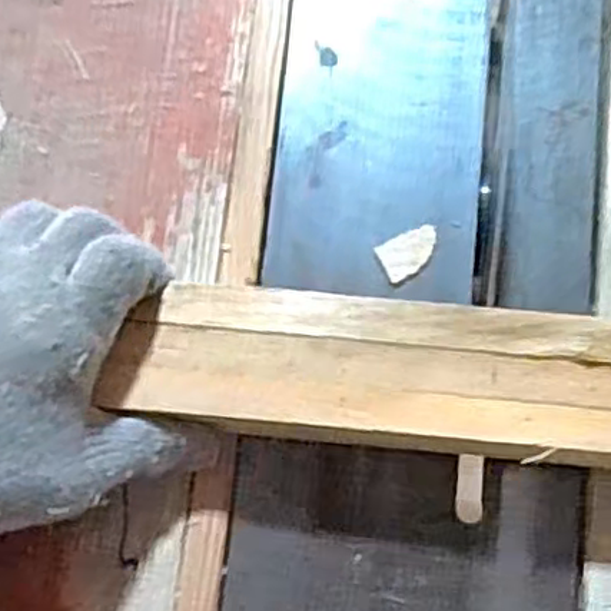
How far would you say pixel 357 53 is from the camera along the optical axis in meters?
0.44

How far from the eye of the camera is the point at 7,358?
32.1 cm

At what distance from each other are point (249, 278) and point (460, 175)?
0.359ft

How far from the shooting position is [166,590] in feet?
1.20

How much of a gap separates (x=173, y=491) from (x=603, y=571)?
188 mm

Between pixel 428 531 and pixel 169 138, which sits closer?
pixel 428 531

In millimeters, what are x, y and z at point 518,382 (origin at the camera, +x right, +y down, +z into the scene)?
(85, 31, 339)

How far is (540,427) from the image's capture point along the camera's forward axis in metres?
0.34

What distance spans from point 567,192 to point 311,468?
17.6cm

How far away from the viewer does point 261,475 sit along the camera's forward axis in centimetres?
37.5

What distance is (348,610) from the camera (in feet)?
1.18

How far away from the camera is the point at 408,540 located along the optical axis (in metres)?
0.37

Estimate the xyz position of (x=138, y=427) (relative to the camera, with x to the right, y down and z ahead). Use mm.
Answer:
(-66, 49, 351)

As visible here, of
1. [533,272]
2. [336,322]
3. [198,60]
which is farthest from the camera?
[198,60]

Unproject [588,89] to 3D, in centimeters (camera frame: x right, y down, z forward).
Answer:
(13.7, -10.3, 42.6)

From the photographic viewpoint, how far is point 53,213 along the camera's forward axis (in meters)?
0.36

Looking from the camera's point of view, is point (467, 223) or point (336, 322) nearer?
point (336, 322)

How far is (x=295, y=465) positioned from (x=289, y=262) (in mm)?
94

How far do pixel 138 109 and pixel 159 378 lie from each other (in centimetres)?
14.6

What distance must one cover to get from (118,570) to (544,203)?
252 millimetres

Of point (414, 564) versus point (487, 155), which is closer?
point (414, 564)

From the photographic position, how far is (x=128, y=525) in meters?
0.37

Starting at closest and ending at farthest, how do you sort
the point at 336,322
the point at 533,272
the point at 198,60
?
1. the point at 336,322
2. the point at 533,272
3. the point at 198,60
